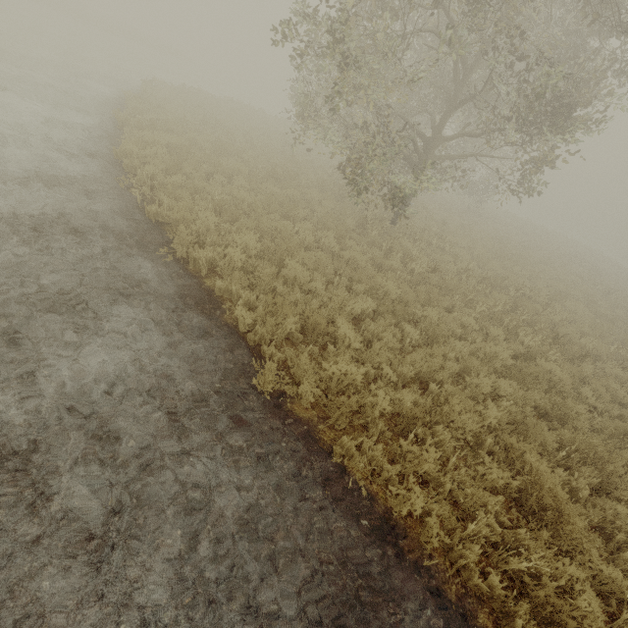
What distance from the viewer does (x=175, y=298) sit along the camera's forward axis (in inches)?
215

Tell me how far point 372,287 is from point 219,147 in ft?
28.8

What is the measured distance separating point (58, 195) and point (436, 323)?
889cm

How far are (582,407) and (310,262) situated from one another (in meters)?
6.47

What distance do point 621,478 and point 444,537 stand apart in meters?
3.91

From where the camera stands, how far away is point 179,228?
6.31 m

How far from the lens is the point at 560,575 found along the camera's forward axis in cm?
362

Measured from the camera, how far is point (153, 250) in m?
6.31

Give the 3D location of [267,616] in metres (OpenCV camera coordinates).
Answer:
(-0.41, 2.67, 2.77)

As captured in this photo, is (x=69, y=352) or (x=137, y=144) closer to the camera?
(x=69, y=352)

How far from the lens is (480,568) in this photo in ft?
12.1

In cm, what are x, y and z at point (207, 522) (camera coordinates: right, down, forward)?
(-106, 208, 314)

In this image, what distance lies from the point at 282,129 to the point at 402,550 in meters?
26.0

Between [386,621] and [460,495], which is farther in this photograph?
[460,495]

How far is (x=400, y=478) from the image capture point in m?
4.24

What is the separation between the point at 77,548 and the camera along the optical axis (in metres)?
2.68

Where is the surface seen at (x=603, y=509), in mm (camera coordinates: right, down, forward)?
(4354, 2939, 4715)

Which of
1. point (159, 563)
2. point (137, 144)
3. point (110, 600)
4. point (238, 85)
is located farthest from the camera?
point (238, 85)

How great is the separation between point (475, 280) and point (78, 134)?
13.8 metres

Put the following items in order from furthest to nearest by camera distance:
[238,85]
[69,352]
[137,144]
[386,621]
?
[238,85], [137,144], [69,352], [386,621]

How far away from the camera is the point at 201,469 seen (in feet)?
11.5

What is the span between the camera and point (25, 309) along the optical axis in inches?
168

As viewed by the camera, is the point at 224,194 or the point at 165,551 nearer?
the point at 165,551
